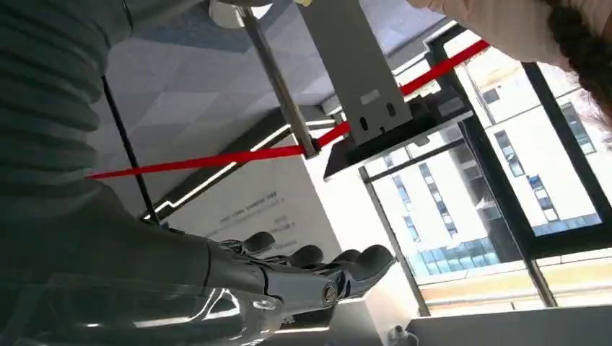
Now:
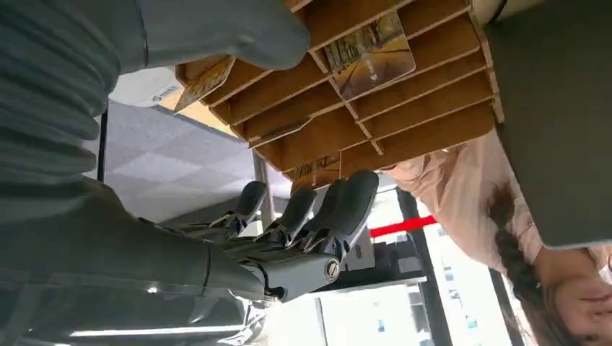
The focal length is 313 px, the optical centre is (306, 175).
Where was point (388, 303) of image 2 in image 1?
[442, 175]
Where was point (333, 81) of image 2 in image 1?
out of view
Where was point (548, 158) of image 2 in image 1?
out of view
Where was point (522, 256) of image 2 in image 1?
[589, 32]
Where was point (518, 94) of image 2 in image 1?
out of view
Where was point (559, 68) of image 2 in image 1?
out of view
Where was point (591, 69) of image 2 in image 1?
out of view
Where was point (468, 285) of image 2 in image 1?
[525, 133]
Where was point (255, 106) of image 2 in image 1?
out of view
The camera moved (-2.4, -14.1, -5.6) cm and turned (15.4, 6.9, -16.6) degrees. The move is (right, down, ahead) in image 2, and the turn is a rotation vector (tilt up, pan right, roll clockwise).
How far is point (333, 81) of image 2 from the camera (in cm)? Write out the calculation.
Match in image 1: out of view, so can't triangulate
Depth by eye ≈ 23.6 cm
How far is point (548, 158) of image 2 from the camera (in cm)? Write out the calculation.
Match in image 1: out of view, so can't triangulate
Depth by eye ≈ 22.4 cm
